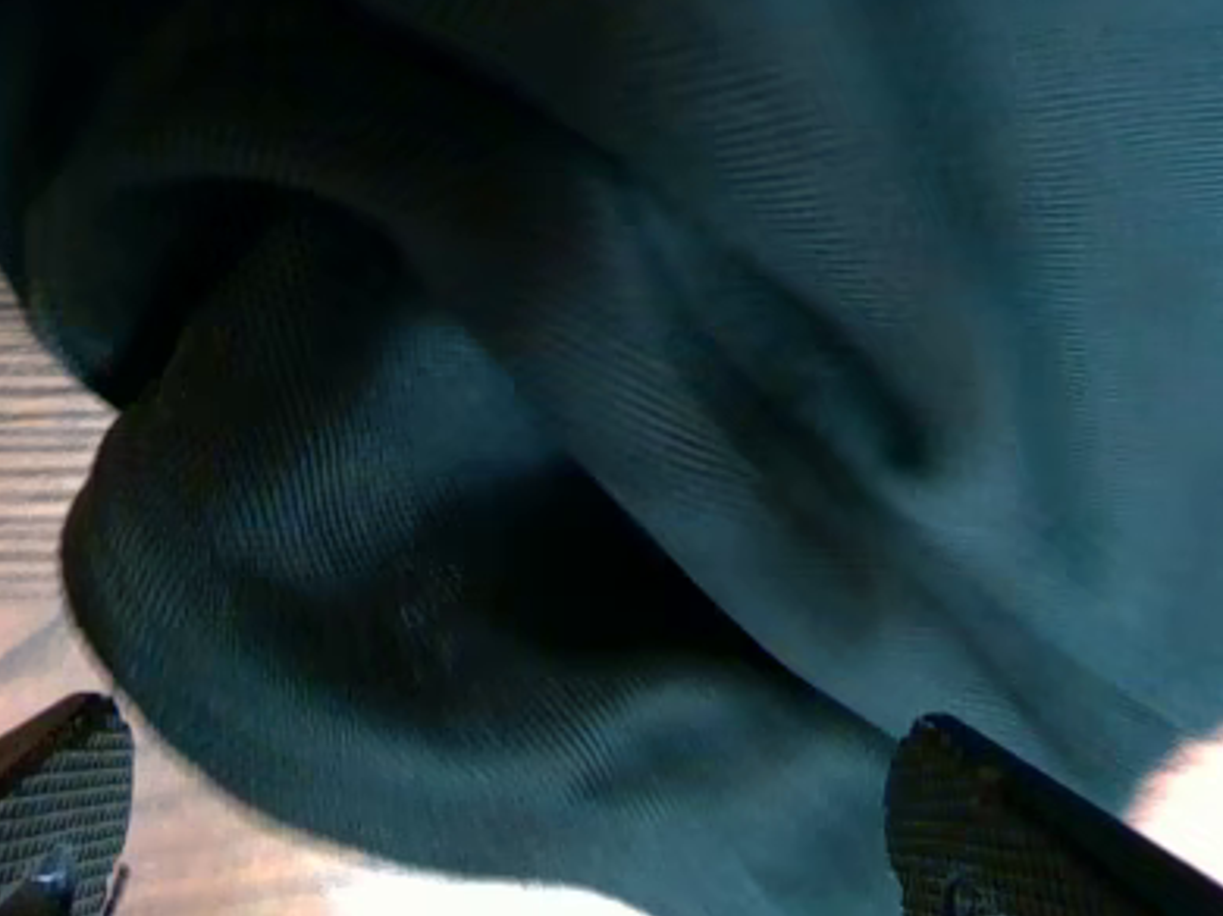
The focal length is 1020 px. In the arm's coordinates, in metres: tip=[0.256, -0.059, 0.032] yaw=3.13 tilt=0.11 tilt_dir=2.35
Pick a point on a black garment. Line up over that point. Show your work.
Black garment: at (760, 252)
Going straight down, the gripper lands at: (503, 699)
Gap right in the picture ≈ 0.030 m
Gap up in the picture ≈ 0.035 m
Picture right, in the arm's axes = (cos(yaw), sin(yaw)) = (cos(3.13), sin(3.13)) = (-1.000, 0.012)
Picture up, in the arm's axes = (-sin(yaw), cos(yaw)) = (-0.012, -1.000)
Move = gap right × picture right + gap up × picture up = 0.030 × (-1.000, 0.012) + 0.035 × (-0.012, -1.000) = (-0.030, -0.035) m
Goal = tip + move = (0.256, -0.059) + (-0.030, -0.035) = (0.226, -0.094) m
Length of the move = √((-0.030)² + (-0.035)²) = 0.046 m
Lined up to begin with (within 0.02 m)? 0.046 ≥ 0.02, so no
